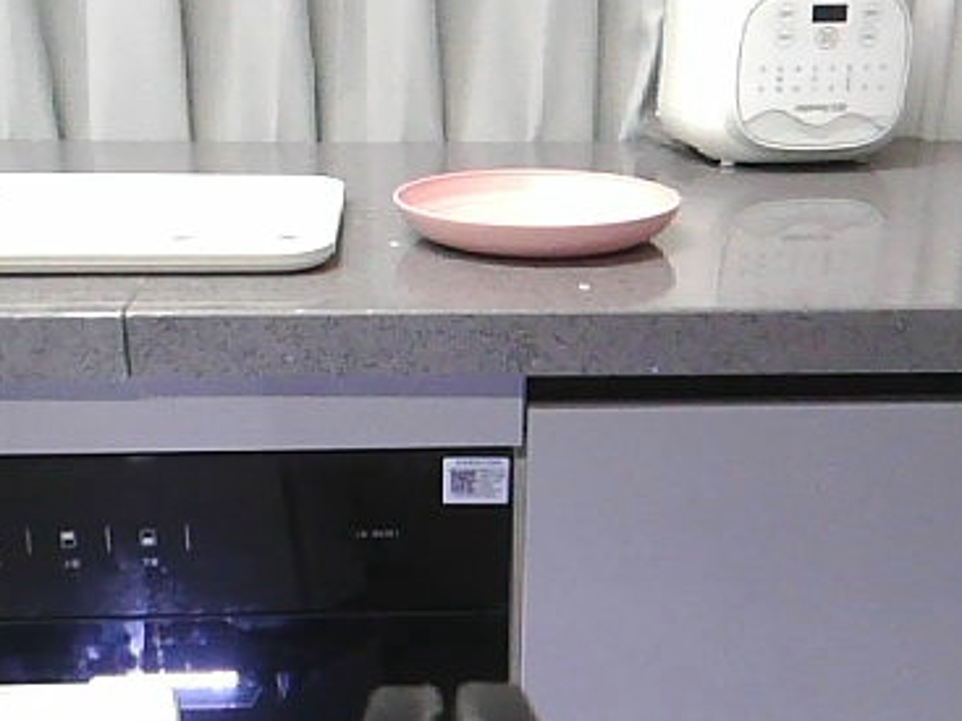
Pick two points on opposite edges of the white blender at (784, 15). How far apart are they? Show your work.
True span: about 21.4 cm
Edges: (664, 15), (910, 15)
Span in the image = 910 - 664 = 246 px
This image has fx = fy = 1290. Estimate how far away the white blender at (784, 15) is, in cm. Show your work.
Depth = focal length * true span / span in the image = 1290 * 21.4 / 246 = 112.2 cm
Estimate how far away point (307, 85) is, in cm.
129.3
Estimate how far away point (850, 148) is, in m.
1.13
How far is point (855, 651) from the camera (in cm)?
82.5
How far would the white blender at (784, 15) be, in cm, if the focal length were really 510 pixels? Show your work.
Depth = focal length * true span / span in the image = 510 * 21.4 / 246 = 44.4 cm
